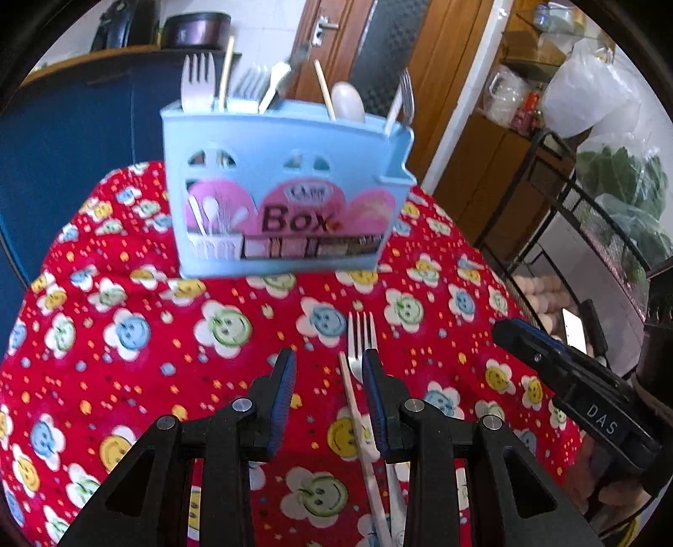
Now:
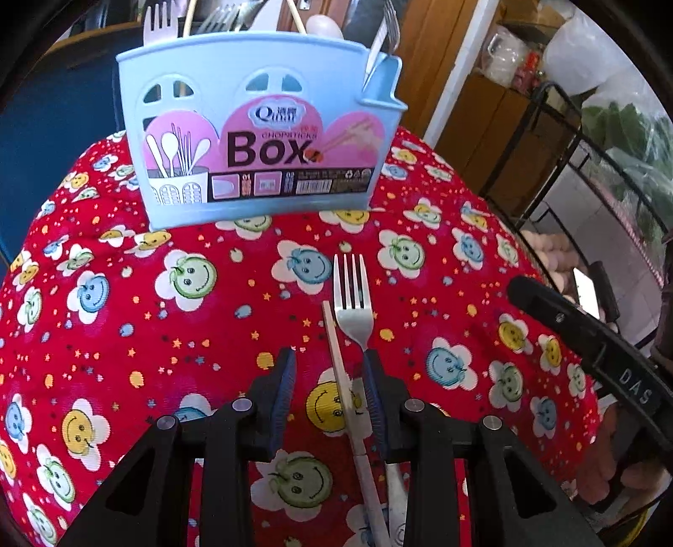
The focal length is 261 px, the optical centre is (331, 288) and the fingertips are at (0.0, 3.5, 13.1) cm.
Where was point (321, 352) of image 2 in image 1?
[338, 394]
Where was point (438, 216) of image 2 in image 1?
[436, 273]
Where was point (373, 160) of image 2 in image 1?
[384, 228]
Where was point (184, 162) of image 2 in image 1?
[223, 224]
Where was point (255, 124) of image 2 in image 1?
[289, 200]
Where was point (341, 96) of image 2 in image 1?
[362, 176]
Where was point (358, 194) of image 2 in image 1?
[369, 256]
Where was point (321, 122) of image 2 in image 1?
[344, 200]
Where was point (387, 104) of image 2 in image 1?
[400, 180]
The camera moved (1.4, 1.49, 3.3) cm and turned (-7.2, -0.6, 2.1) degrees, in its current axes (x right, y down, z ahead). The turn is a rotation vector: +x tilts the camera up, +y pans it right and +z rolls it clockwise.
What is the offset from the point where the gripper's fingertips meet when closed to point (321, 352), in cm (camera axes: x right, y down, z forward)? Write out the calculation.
Same point in image 1: (338, 394)
Lens distortion: small
Without the rotation = (338, 394) rotated by (7.2, 0.6, -2.1) degrees = (344, 357)
Parallax in x = 344 - 321 = 23 px
Pixels from centre = 344 - 331 = 13 px
Depth = (focal length * move right - pixels from centre * move ahead) / parallax = (261 * 1.4 - 13 * 3.3) / 23 = (365.4 - 42.9) / 23 = 322.5 / 23 = 14.0 cm
Right of the camera ~ -0.6 cm
Down from the camera ~ 3.6 cm
Offset = (right, down, depth) - fingertips = (-0.6, 3.6, 14.0) - (0.0, 3.5, 13.1) = (-0.6, 0.1, 0.9) cm
If I closed now, would that point be between the fingertips? maybe
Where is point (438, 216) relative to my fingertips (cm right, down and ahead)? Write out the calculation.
Same point in image 1: (436, 273)
Lens distortion: too large to triangulate
Depth by eye ~ 21.6 cm
Right of the camera ~ 9.7 cm
Down from the camera ~ -6.6 cm
Offset = (right, down, depth) - fingertips = (9.7, -6.6, 21.6) - (0.0, 3.5, 13.1) = (9.7, -10.1, 8.5) cm
If I closed now, would that point be between the fingertips? no
